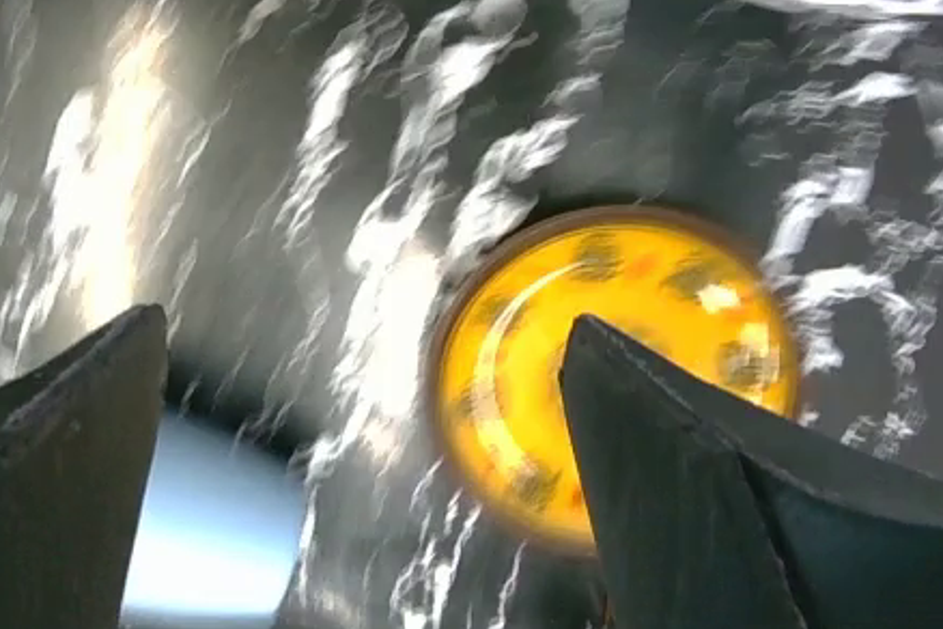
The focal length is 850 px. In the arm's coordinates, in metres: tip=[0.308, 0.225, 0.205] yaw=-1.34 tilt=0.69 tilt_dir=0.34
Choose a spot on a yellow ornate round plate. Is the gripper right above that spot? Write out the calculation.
Yellow ornate round plate: at (651, 270)
Spot straight below the gripper: (406, 182)
Gap right in the image ~ 0.097 m
Gap up in the image ~ -0.034 m
Image right, in the arm's axes = (cos(yaw), sin(yaw)) = (cos(-1.34), sin(-1.34)) = (0.229, -0.973)
Image up, in the arm's axes = (-sin(yaw), cos(yaw)) = (0.973, 0.229)
Move = gap right * image right + gap up * image up = 0.097 * (0.229, -0.973) + (-0.034) * (0.973, 0.229) = (-0.011, -0.102) m
Target = tip + move = (0.308, 0.225) + (-0.011, -0.102) = (0.297, 0.123) m
Distance to move = sqrt((-0.011)**2 + (-0.102)**2) = 0.103 m
Lined up (within 0.02 m)? 0.103 >= 0.02, so no
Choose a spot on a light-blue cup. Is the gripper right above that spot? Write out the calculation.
Light-blue cup: at (216, 554)
Spot straight below the gripper: (406, 182)
Gap right in the image ~ -0.068 m
Gap up in the image ~ -0.133 m
Image right, in the arm's axes = (cos(yaw), sin(yaw)) = (cos(-1.34), sin(-1.34)) = (0.229, -0.973)
Image up, in the arm's axes = (-sin(yaw), cos(yaw)) = (0.973, 0.229)
Move = gap right * image right + gap up * image up = -0.068 * (0.229, -0.973) + (-0.133) * (0.973, 0.229) = (-0.145, 0.036) m
Target = tip + move = (0.308, 0.225) + (-0.145, 0.036) = (0.163, 0.261) m
Distance to move = sqrt((-0.145)**2 + 0.036**2) = 0.149 m
Lined up (within 0.02 m)? 0.149 >= 0.02, so no
